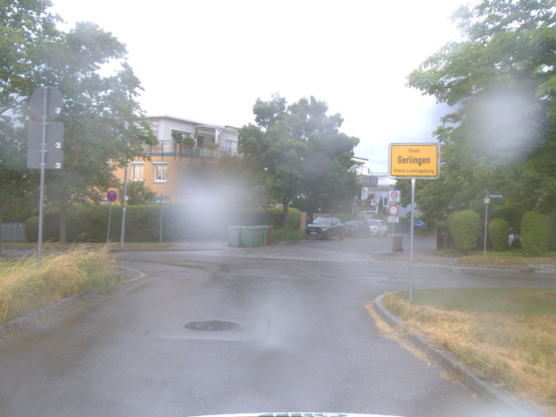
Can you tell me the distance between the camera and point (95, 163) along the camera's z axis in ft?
55.9

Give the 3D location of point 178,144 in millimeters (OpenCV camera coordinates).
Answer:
(-7290, -4455, 40817)

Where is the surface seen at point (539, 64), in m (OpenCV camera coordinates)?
(5.23, -2.74, 11.24)

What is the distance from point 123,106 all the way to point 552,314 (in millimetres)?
14269

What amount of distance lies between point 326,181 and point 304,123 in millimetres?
3759

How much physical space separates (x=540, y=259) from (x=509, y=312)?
1419cm

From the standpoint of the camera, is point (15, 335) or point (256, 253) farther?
point (256, 253)

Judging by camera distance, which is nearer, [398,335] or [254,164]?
[398,335]

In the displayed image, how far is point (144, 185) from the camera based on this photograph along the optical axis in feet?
139

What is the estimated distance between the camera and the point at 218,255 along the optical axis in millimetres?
25567

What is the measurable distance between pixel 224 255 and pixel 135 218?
11.2m

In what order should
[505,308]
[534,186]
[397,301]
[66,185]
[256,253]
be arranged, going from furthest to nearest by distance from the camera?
[256,253]
[66,185]
[534,186]
[505,308]
[397,301]

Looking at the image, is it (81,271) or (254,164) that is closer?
(81,271)

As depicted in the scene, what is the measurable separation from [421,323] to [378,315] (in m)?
1.62

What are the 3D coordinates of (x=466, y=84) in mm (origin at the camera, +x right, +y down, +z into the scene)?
(3593, -2249, 10696)

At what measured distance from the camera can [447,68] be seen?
11.1 m

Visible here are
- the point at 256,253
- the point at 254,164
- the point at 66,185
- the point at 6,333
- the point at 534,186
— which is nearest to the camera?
the point at 6,333

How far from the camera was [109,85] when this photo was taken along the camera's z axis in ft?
63.2

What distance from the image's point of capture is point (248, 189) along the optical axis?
32445 millimetres

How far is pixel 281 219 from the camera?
40.8 metres

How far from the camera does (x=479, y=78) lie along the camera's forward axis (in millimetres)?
10500

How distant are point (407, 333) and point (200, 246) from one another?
25202 millimetres

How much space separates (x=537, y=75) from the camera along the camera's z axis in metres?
11.5
